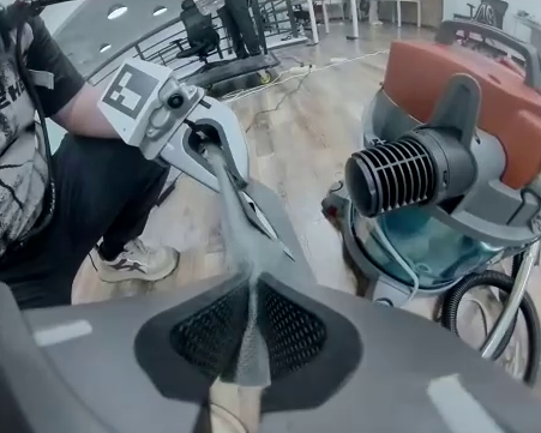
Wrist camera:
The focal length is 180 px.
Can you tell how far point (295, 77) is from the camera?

Estimated at 1.21 m.

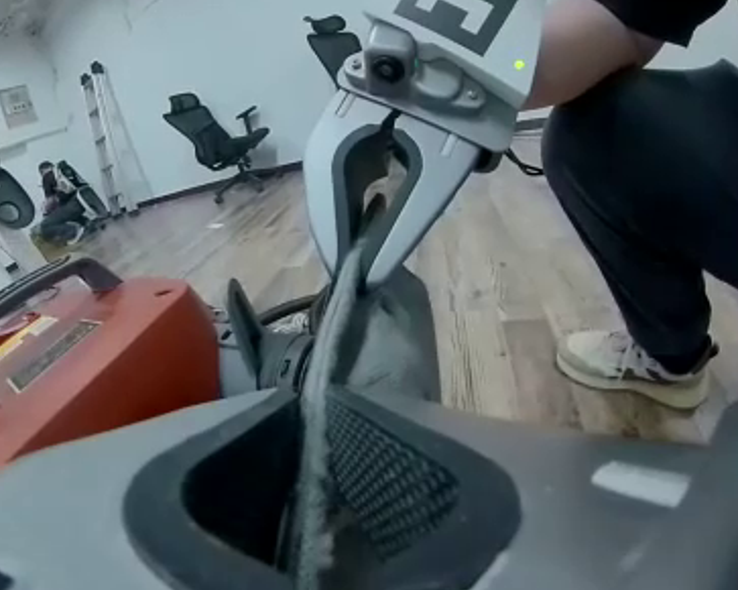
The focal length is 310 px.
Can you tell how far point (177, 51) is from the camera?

Estimated at 2.00 m.

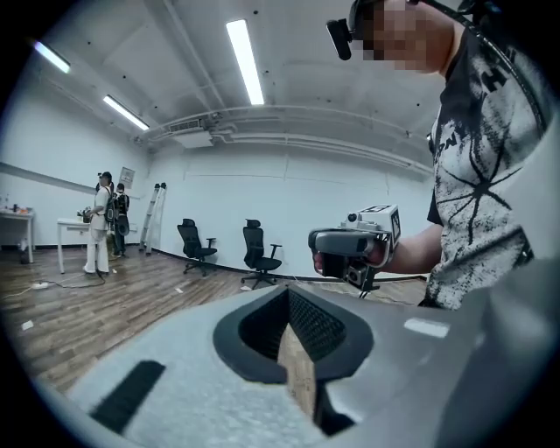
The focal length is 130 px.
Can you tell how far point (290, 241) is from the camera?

Estimated at 2.66 m.

